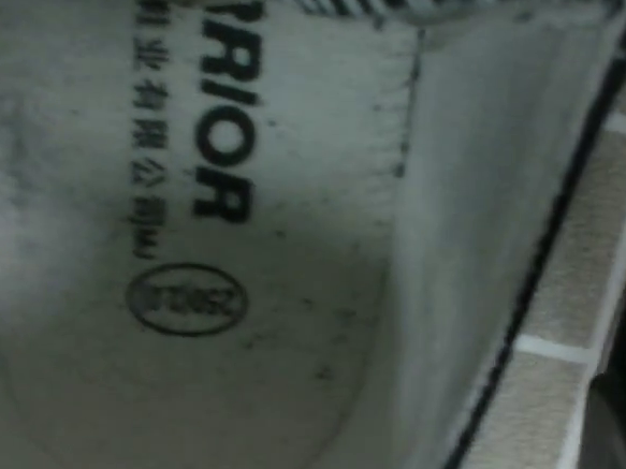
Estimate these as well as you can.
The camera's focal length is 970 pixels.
depth of point (x=573, y=219) (inches) = 6
depth reading for point (x=296, y=73) (inches) = 6
point (x=35, y=45) depth estimate (inches) = 6
spatial distance point (x=573, y=219) to point (x=35, y=45) (inches) = 4
point (x=367, y=78) depth value (inches) = 6
depth of point (x=340, y=257) (inches) = 6
